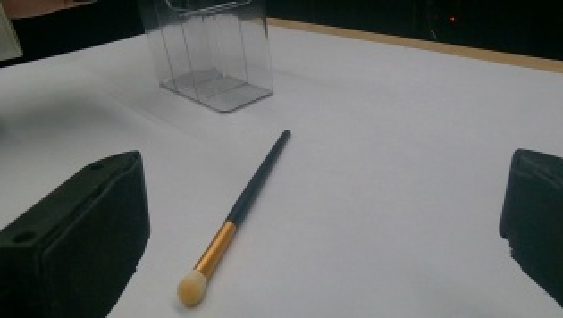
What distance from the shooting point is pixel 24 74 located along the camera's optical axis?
1.587 feet

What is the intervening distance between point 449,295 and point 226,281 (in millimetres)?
96

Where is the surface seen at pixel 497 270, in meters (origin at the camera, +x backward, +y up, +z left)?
(-0.169, -0.049, -0.094)

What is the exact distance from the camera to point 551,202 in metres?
0.073

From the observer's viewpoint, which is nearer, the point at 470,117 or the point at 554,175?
the point at 554,175

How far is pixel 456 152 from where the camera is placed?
25.2 centimetres

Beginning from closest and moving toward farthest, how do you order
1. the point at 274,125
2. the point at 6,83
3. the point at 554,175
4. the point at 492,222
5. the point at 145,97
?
the point at 554,175
the point at 492,222
the point at 274,125
the point at 145,97
the point at 6,83

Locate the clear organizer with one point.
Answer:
(208, 43)

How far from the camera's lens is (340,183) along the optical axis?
0.774ft

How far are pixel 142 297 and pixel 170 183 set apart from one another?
89 mm

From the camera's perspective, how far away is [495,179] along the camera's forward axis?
224mm

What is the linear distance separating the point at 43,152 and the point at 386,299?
0.275 m

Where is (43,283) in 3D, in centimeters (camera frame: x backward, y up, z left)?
(-5.5, -1.7, 3.3)

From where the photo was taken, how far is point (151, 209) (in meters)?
0.230

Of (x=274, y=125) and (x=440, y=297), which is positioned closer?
(x=440, y=297)

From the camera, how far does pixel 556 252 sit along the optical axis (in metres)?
0.073

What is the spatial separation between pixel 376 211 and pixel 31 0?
0.322 m

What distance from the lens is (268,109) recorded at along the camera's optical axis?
334 mm
